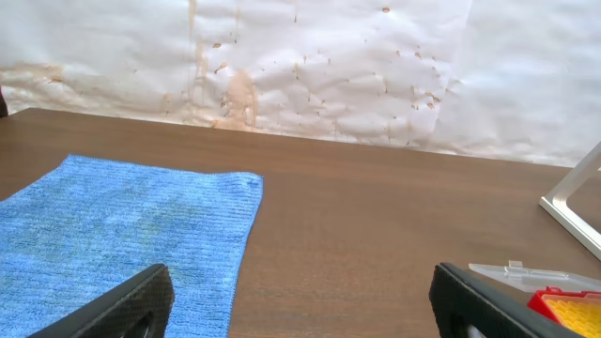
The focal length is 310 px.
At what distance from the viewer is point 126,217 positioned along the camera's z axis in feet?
1.166

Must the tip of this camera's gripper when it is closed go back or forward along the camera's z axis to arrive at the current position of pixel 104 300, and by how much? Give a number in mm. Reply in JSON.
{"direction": "back", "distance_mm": 23}

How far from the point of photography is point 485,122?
599 millimetres

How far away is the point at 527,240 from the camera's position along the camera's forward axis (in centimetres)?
40.4

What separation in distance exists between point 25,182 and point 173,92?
0.281m

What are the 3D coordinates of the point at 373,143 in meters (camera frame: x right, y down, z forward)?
(0.163, -0.055, 0.624)

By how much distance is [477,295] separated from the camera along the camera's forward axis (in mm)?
70

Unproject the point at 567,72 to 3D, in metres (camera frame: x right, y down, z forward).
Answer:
(0.504, -0.179, 0.556)

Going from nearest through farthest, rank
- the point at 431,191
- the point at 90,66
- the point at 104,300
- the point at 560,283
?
the point at 104,300
the point at 560,283
the point at 431,191
the point at 90,66

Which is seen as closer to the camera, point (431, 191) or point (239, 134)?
point (431, 191)

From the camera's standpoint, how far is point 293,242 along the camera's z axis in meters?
0.355

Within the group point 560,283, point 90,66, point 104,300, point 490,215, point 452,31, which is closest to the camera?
point 104,300

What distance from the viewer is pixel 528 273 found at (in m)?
0.347

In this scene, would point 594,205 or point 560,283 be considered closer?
point 560,283

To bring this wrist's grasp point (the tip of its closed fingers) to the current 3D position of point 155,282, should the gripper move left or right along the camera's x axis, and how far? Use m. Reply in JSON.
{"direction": "left", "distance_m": 0.041}

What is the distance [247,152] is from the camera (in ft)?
1.750

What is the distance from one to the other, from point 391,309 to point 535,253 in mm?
237

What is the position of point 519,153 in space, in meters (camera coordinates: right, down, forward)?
(0.469, -0.035, 0.627)

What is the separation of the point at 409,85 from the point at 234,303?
1.601 feet

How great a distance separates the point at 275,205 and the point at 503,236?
0.311 m

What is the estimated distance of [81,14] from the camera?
1.738 feet

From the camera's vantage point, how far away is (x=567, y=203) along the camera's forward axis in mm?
502

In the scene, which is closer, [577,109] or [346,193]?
[346,193]

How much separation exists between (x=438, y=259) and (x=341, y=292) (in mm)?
135

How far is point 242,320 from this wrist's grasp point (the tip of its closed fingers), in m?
0.198

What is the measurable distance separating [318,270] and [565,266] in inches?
12.22

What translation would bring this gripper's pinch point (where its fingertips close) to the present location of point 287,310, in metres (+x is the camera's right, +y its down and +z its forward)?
(-0.006, 0.092, 0.181)
